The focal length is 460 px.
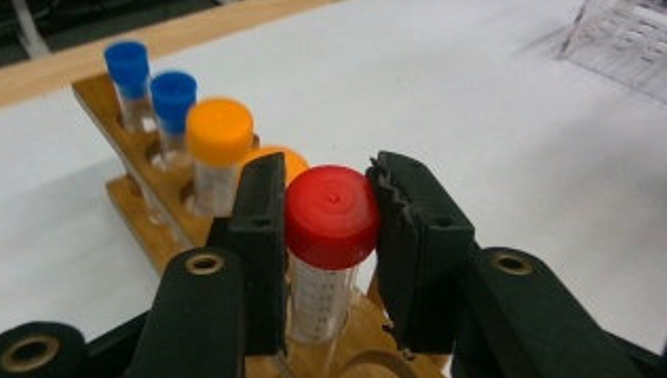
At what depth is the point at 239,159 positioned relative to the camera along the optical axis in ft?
0.469

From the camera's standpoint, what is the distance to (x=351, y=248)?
8.8cm

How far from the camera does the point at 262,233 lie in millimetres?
74

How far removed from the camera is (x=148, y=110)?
0.612 ft

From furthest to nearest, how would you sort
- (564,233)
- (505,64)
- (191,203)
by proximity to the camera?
(505,64) > (564,233) > (191,203)

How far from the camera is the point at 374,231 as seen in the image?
0.091m

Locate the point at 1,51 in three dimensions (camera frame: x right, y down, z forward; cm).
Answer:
(-114.3, -47.2, 144.8)

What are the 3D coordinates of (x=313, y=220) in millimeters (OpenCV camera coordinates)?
(-4, 6, 86)

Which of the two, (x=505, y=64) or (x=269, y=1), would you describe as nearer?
(x=505, y=64)

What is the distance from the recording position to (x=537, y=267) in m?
0.073

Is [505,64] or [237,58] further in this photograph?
[505,64]

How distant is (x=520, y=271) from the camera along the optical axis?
0.234 feet

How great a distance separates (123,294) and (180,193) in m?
0.095

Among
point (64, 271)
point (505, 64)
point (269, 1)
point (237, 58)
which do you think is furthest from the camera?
point (269, 1)

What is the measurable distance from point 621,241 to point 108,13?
6.204ft

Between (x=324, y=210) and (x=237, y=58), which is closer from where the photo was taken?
(x=324, y=210)

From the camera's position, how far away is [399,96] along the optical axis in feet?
1.259

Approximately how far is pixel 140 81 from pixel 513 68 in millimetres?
358

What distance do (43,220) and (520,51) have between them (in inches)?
16.97

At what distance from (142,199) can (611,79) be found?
0.411 m

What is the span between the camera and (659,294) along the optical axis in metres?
0.270

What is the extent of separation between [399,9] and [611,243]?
0.324 m

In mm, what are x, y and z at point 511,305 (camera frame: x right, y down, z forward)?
(23, 15, 63)
